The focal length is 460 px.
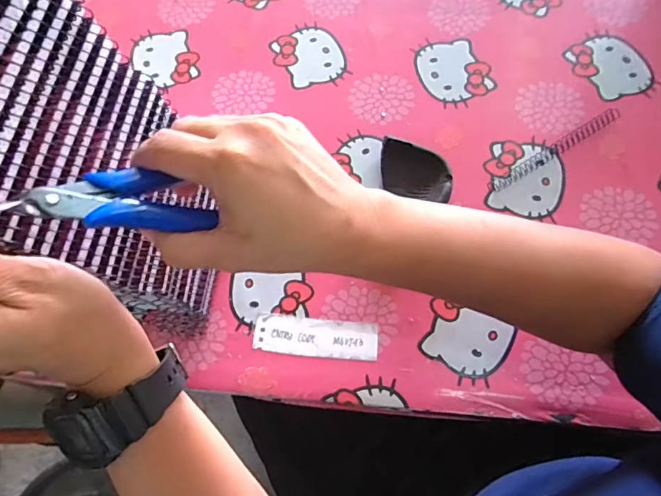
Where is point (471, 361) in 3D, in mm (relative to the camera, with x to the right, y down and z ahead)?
(118, 94, 385)

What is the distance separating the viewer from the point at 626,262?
265 millimetres

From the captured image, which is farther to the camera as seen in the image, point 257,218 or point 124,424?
point 124,424

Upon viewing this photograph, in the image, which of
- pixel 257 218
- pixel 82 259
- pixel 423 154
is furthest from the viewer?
pixel 423 154

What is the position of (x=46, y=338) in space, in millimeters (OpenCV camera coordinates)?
(-124, 39, 212)

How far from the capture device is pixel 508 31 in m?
0.493

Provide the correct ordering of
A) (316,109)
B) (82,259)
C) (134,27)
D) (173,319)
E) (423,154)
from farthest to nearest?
1. (134,27)
2. (316,109)
3. (423,154)
4. (173,319)
5. (82,259)

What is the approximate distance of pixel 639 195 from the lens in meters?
0.415

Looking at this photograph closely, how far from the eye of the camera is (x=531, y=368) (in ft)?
1.239

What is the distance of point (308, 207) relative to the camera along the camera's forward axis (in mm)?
220

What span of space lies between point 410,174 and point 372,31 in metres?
0.192

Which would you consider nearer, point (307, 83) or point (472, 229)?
point (472, 229)

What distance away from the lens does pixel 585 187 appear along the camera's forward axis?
1.382 feet

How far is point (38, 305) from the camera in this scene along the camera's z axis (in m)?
0.209

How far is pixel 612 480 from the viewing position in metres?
0.253

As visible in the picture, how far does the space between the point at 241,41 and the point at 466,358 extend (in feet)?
1.356

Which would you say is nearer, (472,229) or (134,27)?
(472,229)

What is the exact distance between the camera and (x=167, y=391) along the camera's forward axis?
258mm

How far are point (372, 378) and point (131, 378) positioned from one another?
0.668 ft

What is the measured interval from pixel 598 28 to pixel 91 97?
0.500 m

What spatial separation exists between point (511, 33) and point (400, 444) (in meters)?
0.445

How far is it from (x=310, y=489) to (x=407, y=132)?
1.162 feet

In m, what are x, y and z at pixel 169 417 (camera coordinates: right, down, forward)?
(-0.086, 0.092, 0.259)
